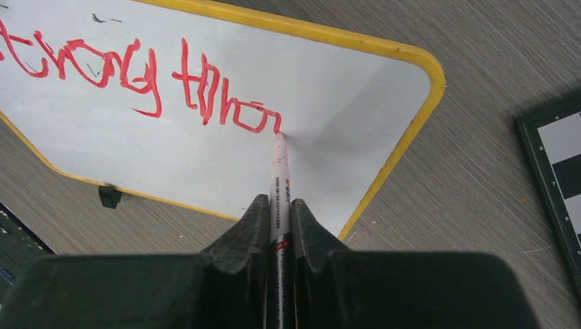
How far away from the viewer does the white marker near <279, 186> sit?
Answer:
Maybe 14 cm.
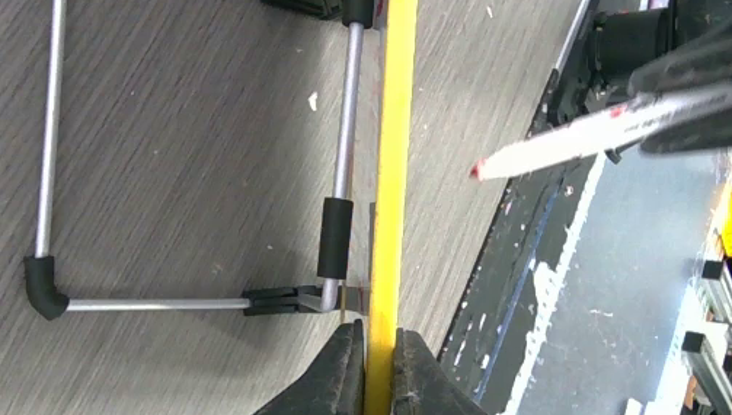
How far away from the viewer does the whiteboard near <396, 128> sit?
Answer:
Maybe 13 cm.
